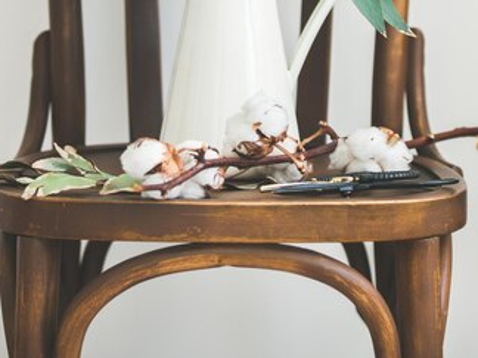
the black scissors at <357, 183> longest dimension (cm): 16
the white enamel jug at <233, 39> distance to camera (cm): 150
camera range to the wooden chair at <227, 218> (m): 1.32
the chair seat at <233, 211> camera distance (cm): 132
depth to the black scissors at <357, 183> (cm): 137
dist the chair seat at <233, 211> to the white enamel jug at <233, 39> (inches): 9
